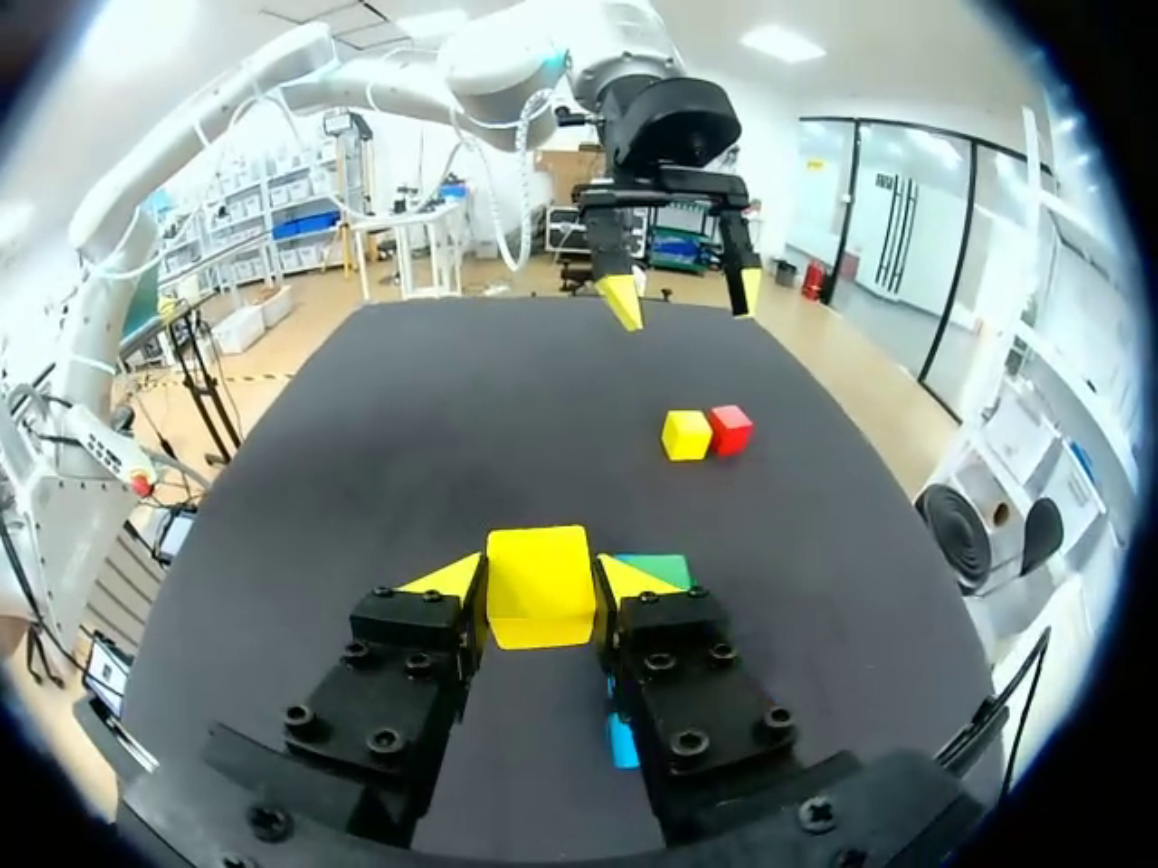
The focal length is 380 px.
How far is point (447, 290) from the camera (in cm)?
267.0
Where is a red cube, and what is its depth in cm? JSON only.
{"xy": [730, 424], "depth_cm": 30.2}
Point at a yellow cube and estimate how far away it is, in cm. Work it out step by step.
Pixel: (684, 434)
Edge pixels: (686, 411), (686, 460)
Size in pixels = 460 - 411 = 49 px
Physical size ≈ 4.1 cm
Distance from the camera = focal length * physical size / size in pixels = 380 * 4.1 / 49 = 31.8 cm
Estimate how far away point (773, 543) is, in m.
0.238
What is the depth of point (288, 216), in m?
3.212
